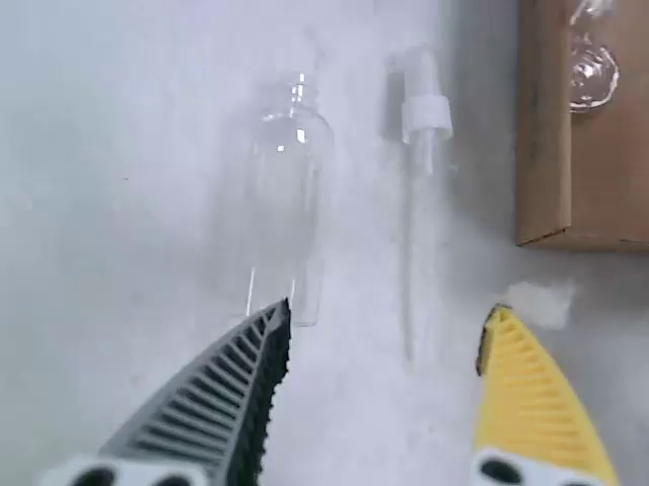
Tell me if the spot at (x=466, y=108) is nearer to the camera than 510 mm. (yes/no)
yes
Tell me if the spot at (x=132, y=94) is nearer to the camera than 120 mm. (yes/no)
no
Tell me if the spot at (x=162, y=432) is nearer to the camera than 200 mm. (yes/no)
yes
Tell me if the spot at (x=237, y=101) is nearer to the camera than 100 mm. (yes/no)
no
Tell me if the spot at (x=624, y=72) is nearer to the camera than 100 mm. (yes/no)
no
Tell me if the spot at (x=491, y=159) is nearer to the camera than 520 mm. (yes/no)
yes
